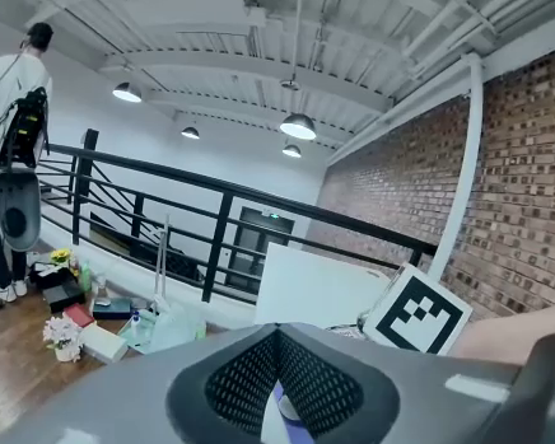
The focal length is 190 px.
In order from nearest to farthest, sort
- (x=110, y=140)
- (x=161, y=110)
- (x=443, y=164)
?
(x=443, y=164), (x=110, y=140), (x=161, y=110)

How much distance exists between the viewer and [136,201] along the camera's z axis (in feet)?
12.37

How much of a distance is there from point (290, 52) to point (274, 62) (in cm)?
33.2

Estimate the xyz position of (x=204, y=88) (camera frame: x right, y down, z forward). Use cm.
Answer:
(-172.9, -320.1, 394.3)

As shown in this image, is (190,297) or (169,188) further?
(169,188)

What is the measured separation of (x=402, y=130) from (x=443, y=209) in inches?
55.26

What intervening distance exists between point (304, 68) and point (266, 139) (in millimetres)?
3167

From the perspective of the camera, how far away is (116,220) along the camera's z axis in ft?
12.24

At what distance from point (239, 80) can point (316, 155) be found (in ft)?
10.06

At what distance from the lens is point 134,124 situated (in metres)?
4.12

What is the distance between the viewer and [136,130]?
429.6cm

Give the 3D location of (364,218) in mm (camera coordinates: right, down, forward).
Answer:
(1251, -62, 2627)

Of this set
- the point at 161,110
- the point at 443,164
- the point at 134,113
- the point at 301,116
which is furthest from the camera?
the point at 161,110

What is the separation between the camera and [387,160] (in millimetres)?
2351

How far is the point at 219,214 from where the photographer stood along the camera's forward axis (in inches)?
47.60

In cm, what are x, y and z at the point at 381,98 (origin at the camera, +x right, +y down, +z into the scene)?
(158.5, -192.0, 249.1)

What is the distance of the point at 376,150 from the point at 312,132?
119.1cm

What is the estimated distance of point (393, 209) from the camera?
1956mm

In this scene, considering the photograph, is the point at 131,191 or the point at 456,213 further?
the point at 131,191

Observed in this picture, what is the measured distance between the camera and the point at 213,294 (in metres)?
1.35

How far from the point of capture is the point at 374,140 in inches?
115.50

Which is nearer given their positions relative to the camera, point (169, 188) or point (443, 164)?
point (443, 164)

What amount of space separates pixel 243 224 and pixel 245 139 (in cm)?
503.0
